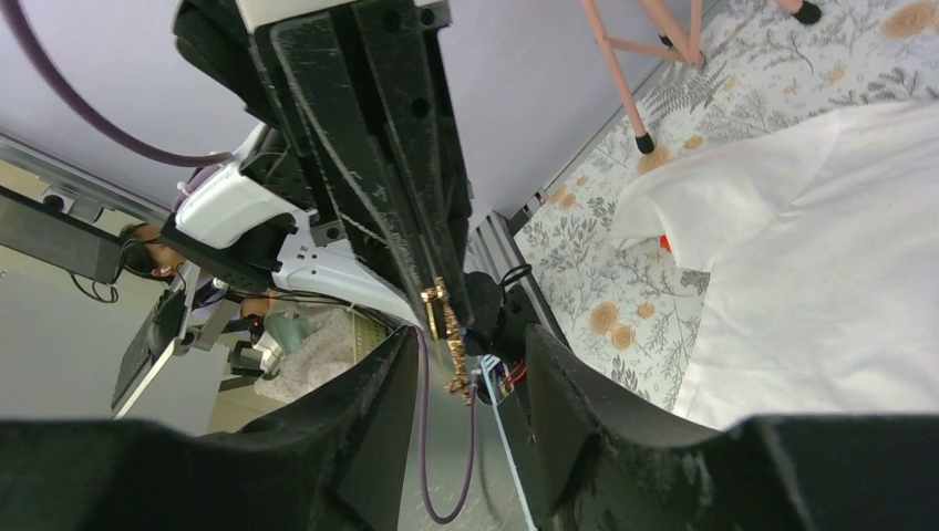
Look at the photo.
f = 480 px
How far should I advance the hand so its fingertips are level with the white fabric @ (796, 210)? -> Approximately 0.226 m.
Compute the lateral displacement of the white fabric @ (796, 210) from the center of the fingertips. -> Right 0.283 m.
